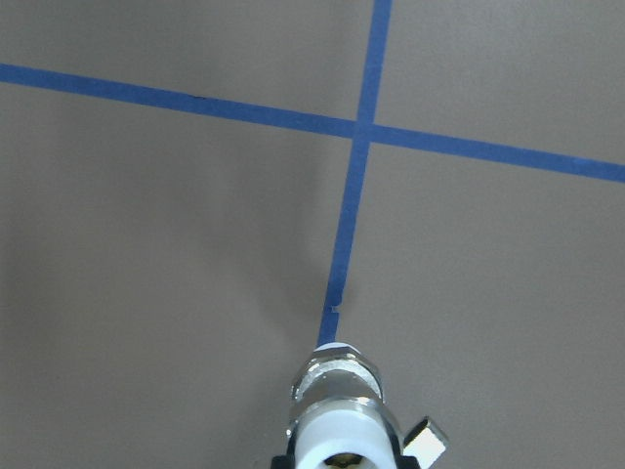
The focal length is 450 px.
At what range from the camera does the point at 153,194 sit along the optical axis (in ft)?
0.824

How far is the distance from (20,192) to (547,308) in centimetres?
30.3

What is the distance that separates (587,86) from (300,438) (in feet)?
0.765

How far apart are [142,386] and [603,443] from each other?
0.893 ft

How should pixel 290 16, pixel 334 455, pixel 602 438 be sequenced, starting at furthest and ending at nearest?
pixel 602 438, pixel 290 16, pixel 334 455

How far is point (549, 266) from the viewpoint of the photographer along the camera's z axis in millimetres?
255

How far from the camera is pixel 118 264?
0.255 metres

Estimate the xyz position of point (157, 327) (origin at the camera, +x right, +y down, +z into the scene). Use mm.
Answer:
(-88, 52, 259)

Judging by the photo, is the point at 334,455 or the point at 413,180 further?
the point at 413,180

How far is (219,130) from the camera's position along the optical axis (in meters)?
0.247

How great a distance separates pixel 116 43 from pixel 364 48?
133mm

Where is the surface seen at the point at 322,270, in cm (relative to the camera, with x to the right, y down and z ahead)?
(0.6, 1.9, 25.5)

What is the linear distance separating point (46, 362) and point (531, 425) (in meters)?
0.284

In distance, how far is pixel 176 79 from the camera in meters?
0.245

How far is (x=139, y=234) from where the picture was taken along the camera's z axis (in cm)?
25.3

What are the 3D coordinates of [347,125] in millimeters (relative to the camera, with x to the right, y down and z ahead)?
(19, -60, 247)

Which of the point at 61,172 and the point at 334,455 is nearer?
the point at 334,455

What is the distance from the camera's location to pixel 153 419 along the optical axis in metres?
0.264

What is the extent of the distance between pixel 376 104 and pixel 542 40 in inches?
3.73

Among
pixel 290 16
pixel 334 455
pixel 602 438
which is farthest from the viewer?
pixel 602 438

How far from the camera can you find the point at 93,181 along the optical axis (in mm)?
250

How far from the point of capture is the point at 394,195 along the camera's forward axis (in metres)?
0.251
